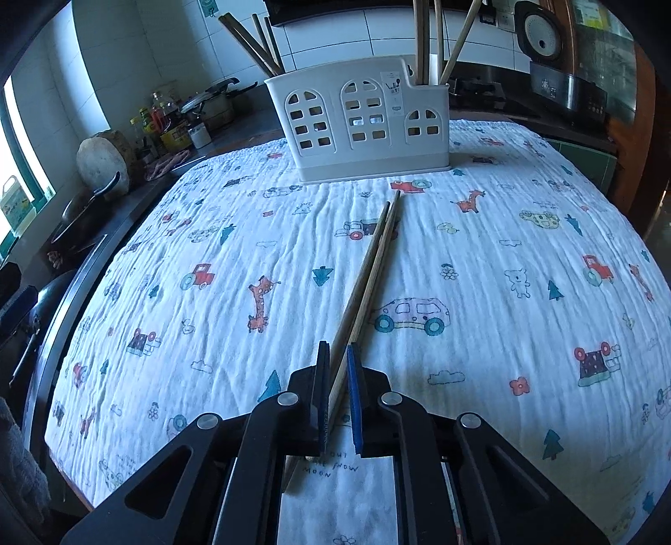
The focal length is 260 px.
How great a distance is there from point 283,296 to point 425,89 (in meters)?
0.25

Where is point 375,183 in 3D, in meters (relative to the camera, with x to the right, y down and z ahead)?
(0.046, -0.115, 0.274)

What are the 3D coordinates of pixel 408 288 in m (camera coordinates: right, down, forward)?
(0.051, 0.002, 0.175)

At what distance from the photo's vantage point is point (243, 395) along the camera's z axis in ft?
0.49

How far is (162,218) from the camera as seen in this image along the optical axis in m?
0.38

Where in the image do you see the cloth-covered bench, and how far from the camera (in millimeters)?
(524, 234), 182 millimeters

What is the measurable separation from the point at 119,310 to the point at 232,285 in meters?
0.18

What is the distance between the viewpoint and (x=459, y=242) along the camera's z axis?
19.1cm

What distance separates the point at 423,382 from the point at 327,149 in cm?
25.7

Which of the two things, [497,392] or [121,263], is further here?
[121,263]

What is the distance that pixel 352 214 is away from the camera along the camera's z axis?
0.24m

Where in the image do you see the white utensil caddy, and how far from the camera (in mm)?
[357, 125], 239 mm

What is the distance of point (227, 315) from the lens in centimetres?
19.5

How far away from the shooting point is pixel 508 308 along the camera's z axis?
14.6cm

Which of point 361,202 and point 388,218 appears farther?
point 361,202

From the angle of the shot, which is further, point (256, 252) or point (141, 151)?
point (141, 151)

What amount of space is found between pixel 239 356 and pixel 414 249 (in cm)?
15.5

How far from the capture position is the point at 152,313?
22.0 cm

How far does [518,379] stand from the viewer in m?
0.12
